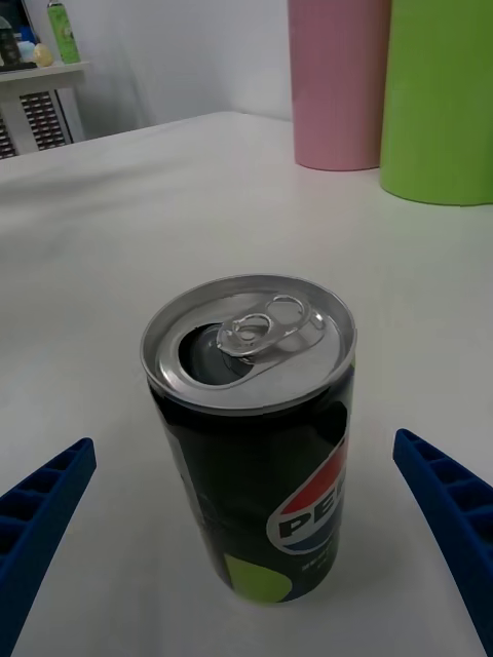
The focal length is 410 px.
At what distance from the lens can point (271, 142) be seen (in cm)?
68.0

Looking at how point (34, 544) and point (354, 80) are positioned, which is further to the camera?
point (354, 80)

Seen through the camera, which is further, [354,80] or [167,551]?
[354,80]

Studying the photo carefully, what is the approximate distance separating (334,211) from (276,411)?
0.372 metres

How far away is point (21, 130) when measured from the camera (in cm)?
137.0

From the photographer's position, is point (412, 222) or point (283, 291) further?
point (412, 222)

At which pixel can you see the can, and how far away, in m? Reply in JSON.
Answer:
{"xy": [253, 441], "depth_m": 0.084}

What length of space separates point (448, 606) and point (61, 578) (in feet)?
0.461

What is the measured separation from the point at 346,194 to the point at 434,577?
0.396 metres

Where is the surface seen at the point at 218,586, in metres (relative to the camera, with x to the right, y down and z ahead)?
(-0.009, 0.093, 0.146)

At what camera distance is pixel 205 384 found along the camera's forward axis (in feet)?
0.293

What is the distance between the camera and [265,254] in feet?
1.164

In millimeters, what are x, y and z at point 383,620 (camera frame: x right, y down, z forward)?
(47, 96, 133)

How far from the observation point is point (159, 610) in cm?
14.2

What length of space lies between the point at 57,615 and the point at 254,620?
0.234 feet

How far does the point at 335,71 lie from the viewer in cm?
45.6

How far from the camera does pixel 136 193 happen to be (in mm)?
529

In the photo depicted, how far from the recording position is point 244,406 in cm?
8.1
